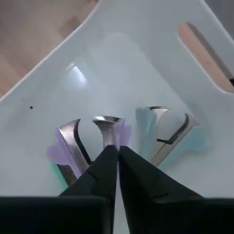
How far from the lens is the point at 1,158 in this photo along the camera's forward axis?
16.6 centimetres

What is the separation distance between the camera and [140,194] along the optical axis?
0.067 m

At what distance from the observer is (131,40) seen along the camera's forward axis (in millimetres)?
181

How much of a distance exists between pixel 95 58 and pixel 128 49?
1.18 inches

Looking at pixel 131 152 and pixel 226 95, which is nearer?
pixel 131 152

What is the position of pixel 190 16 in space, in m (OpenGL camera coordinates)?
(0.040, 0.056, -0.121)

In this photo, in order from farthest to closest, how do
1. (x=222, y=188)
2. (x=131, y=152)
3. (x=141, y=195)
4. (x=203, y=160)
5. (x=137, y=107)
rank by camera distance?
1. (x=137, y=107)
2. (x=203, y=160)
3. (x=222, y=188)
4. (x=131, y=152)
5. (x=141, y=195)

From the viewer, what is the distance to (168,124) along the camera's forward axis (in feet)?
0.614

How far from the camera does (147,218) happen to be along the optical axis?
62mm

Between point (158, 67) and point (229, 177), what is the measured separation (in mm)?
96

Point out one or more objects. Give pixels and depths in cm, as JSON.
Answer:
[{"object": "white bin", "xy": [85, 85], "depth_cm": 17.7}, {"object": "purple staple remover", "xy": [73, 143], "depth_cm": 15.2}]

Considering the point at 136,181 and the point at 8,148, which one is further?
the point at 8,148

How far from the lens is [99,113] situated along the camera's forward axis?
0.180m

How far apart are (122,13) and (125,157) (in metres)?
0.133

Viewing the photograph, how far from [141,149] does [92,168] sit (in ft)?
0.360

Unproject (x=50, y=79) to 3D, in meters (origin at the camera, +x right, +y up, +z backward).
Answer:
(-0.056, 0.031, -0.171)

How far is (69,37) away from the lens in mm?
119

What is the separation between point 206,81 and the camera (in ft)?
0.493
